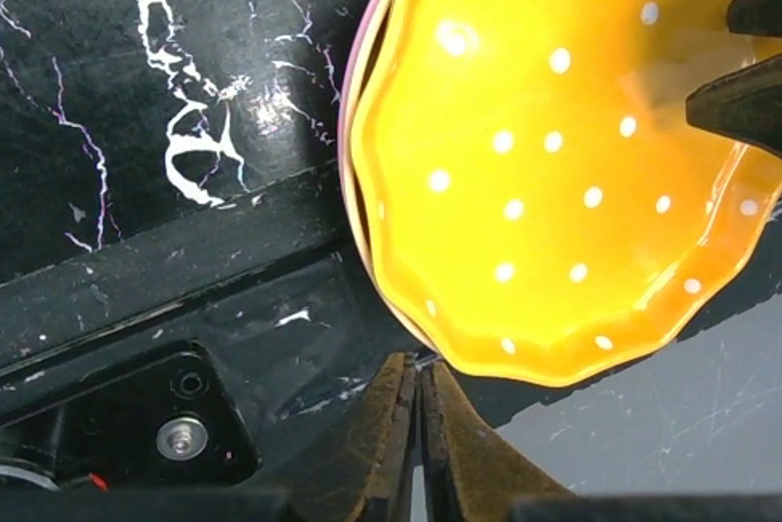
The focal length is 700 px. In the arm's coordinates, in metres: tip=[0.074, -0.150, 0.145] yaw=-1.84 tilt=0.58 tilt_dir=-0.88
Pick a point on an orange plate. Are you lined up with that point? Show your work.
Orange plate: at (567, 214)
Spot straight below the gripper: (294, 203)
Error right in the picture ~ 0.100 m
Error up in the picture ~ -0.005 m
Picture right, in the arm's axes = (cos(yaw), sin(yaw)) = (cos(-1.84), sin(-1.84)) = (-0.266, -0.964)
Picture up, in the arm's axes = (-sin(yaw), cos(yaw)) = (0.964, -0.266)
Move = error right * picture right + error up * picture up = 0.100 * (-0.266, -0.964) + (-0.005) * (0.964, -0.266) = (-0.031, -0.095) m
New position = tip + move = (0.074, -0.150) + (-0.031, -0.095) = (0.043, -0.245) m
Length of the move = sqrt((-0.031)**2 + (-0.095)**2) = 0.100 m
Lined up (within 0.02 m)? 0.100 >= 0.02, so no
